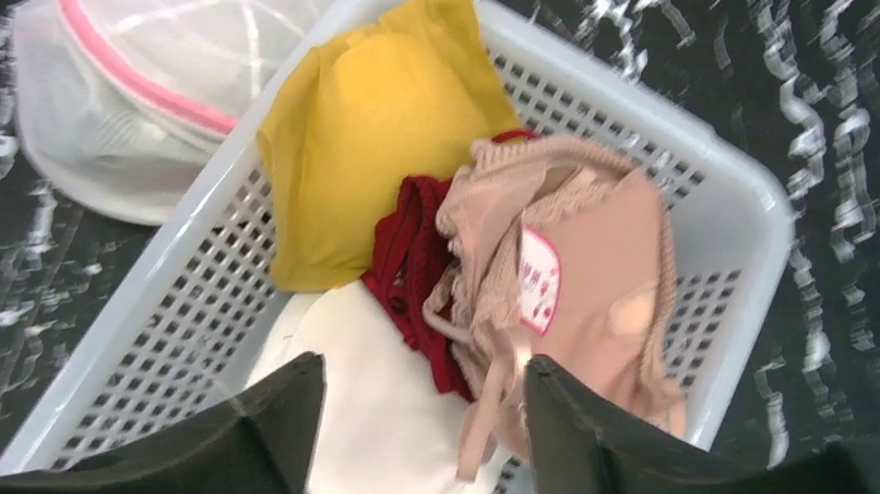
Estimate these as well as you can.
in the photo, does the pink-edged label have to go down or up to get to the laundry bag at [148, 63]?

up

In reach or out of reach: with a 0.09 m straight-line reach from the fingertips, is the white perforated plastic basket at [178, 331] within reach?

no

Moving the white perforated plastic basket at [178, 331] horizontally to reach the pink-edged label: right or left?

right

